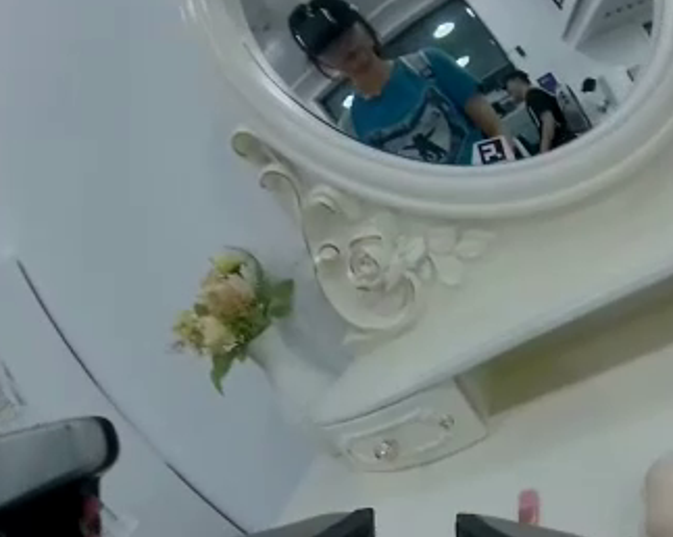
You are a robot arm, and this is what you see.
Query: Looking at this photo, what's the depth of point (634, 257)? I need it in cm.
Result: 17.7cm
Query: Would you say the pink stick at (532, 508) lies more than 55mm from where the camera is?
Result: Yes
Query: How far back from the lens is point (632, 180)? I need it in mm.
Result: 219mm
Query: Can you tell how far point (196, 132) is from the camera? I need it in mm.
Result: 466mm
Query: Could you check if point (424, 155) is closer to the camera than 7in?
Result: No
